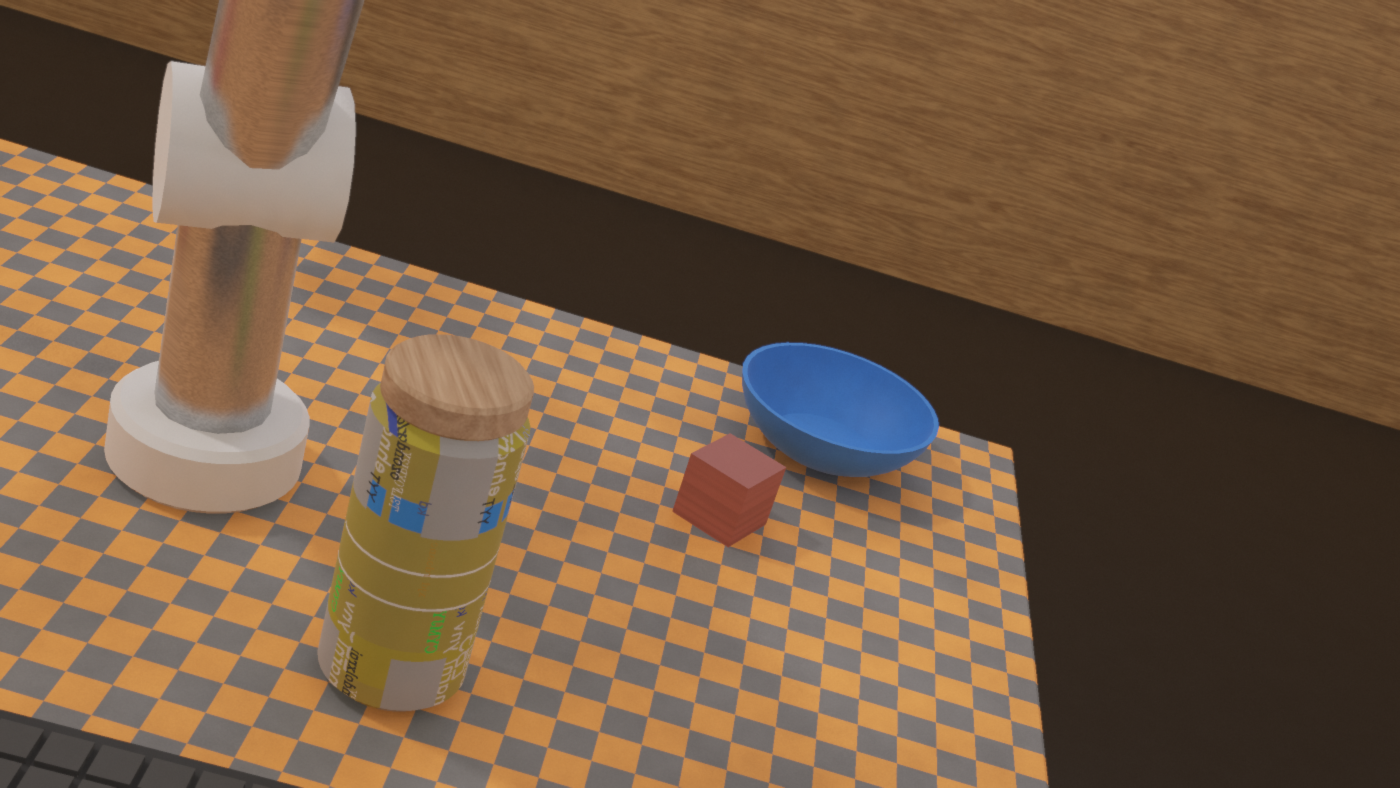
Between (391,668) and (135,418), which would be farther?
(135,418)

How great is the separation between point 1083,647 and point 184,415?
6.651 ft

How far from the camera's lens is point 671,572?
84.0cm

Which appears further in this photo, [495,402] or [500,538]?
[500,538]

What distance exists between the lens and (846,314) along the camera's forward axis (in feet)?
11.207

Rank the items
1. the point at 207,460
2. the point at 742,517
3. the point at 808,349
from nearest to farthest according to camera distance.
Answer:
the point at 207,460, the point at 742,517, the point at 808,349

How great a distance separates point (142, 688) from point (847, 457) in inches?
16.26

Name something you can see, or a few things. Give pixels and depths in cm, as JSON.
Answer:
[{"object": "bowl", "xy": [836, 409], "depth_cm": 102.6}]

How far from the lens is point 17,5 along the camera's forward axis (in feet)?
11.779

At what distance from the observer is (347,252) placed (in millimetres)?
1045

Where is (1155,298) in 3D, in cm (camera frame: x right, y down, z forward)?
(99.8, -20.9, 362.4)

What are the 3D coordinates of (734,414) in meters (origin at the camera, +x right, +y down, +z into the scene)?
(0.021, 0.012, 1.002)

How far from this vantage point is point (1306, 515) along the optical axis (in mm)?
3197

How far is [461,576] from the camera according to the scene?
2.172 ft

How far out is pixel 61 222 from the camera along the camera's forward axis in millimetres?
977

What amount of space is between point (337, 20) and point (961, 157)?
2.985 meters

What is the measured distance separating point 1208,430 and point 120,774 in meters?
3.083

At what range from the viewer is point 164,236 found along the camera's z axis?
99.7 centimetres
